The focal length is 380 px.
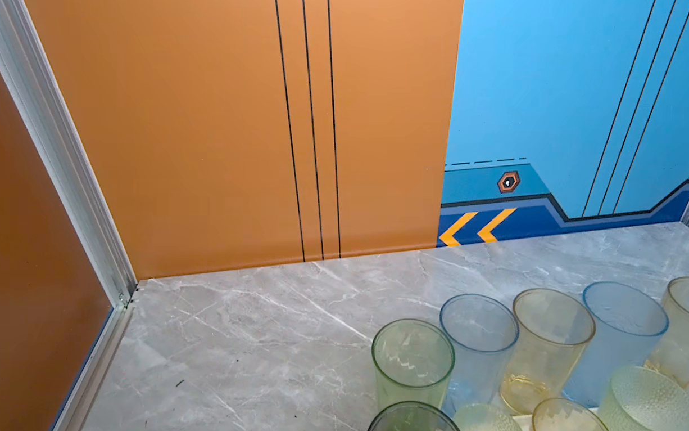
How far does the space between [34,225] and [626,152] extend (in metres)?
1.015

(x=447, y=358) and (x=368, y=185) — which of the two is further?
(x=368, y=185)

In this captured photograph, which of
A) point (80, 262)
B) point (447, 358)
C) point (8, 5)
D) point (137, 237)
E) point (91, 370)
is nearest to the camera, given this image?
point (447, 358)

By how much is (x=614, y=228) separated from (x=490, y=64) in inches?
18.95

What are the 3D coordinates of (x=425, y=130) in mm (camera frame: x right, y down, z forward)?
(141, -137, 665)

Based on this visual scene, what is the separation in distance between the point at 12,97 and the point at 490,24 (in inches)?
26.98

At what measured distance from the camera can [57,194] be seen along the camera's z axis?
0.594m

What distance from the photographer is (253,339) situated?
22.72 inches

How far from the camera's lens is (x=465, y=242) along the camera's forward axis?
2.605 feet

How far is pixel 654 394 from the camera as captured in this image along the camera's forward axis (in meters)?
0.368

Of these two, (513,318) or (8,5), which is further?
(8,5)

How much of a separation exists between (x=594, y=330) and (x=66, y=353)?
0.707 metres

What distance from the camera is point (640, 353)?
1.273 ft

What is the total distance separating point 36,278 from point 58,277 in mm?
45

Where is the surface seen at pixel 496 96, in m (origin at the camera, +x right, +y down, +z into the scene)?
(0.262, -0.190, 0.656)

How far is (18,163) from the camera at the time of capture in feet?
1.723

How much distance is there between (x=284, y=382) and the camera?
509 mm

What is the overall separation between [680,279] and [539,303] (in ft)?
0.587

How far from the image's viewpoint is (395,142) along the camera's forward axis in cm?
67.1

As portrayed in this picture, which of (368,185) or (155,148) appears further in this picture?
(368,185)

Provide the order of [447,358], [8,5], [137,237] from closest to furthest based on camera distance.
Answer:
[447,358] < [8,5] < [137,237]

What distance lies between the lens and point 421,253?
74.0cm

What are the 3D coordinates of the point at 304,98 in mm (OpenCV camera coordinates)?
(-63, -173, 617)
